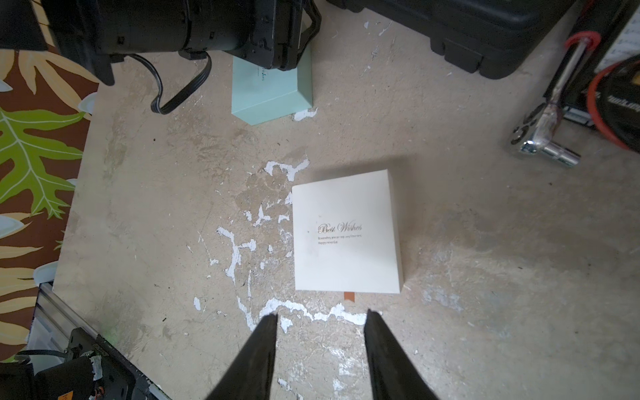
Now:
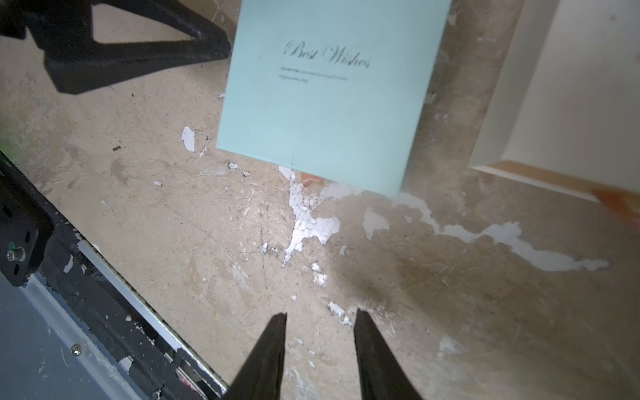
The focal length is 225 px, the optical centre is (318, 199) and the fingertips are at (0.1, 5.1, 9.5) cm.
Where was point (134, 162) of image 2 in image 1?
[173, 325]
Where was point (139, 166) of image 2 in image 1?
[176, 326]
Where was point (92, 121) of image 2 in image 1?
[151, 307]
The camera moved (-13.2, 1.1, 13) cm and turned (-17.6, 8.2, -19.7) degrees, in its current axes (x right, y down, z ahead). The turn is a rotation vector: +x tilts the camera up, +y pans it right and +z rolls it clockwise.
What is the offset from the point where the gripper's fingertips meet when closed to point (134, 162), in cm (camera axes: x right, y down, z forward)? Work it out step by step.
Match in image 1: (173, 325)
Lens distortion: small, but non-square pixels can throw off triangulation
Estimated depth ≈ 18.0 cm
Right of the camera ≈ -14.8 cm
Down from the camera ≈ -2.7 cm
Offset = (right, down, depth) - fingertips = (-14.8, -2.7, 18.0) - (0.1, 5.1, 9.5) = (-14.9, -7.8, 8.5) cm
Between the fingers? no
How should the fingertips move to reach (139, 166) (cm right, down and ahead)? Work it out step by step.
Match in image 1: (176, 326)
Lens distortion: small, but non-square pixels can throw off triangulation
Estimated depth ≈ 17.8 cm
Right of the camera ≈ -14.1 cm
Down from the camera ≈ -2.4 cm
Offset = (right, down, depth) - fingertips = (-14.1, -2.4, 17.8) - (0.1, 5.1, 9.5) = (-14.2, -7.5, 8.3) cm
Between the fingers? no
